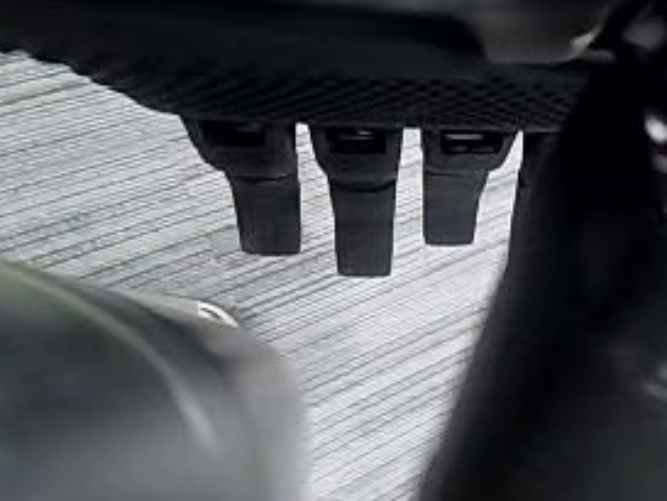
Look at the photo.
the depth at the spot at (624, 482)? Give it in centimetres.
6.0
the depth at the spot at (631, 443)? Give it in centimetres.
5.8
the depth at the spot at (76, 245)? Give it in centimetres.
55.5
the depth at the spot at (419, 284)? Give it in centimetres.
61.9
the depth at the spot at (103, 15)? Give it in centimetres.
6.6
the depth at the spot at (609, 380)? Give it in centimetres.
5.8
